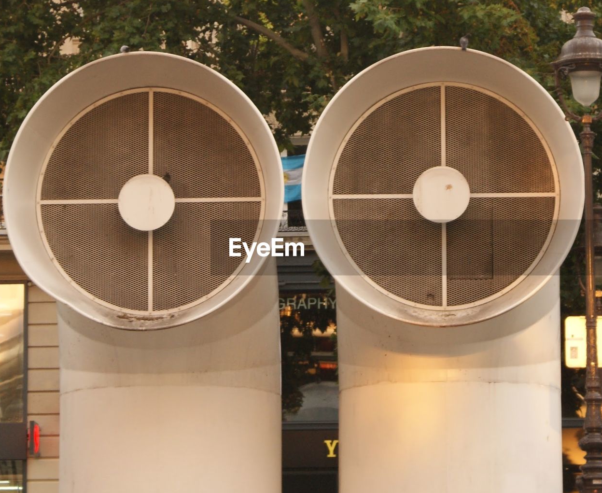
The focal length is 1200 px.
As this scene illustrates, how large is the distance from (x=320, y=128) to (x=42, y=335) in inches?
425

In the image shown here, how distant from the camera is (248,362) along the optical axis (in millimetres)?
8938

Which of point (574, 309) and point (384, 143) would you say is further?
point (574, 309)

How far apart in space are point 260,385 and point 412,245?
156 cm

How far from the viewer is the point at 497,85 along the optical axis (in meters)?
8.69

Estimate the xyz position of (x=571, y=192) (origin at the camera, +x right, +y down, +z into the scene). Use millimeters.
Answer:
(1899, -379, 8419)

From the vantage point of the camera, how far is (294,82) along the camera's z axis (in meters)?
14.5

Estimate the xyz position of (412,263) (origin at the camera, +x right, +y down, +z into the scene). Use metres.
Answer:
(0.80, 0.13, 8.65)

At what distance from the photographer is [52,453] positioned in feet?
58.9

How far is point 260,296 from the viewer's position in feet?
29.7

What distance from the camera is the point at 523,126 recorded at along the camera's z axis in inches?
344

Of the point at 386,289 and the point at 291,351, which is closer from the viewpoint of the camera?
the point at 386,289

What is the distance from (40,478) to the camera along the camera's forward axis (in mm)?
17896

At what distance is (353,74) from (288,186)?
134 inches

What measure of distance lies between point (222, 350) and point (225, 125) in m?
1.65

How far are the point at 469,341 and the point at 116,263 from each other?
2.61 meters

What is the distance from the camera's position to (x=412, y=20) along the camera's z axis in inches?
517

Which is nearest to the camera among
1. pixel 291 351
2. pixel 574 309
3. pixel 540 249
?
pixel 540 249

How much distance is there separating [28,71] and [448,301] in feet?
25.3

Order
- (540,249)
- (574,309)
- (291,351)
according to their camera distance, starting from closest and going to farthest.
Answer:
1. (540,249)
2. (574,309)
3. (291,351)

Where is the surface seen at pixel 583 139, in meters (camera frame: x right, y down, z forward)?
(2.64, -1.00, 11.20)

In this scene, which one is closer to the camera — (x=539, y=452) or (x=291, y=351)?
(x=539, y=452)

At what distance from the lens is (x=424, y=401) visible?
8.60 m
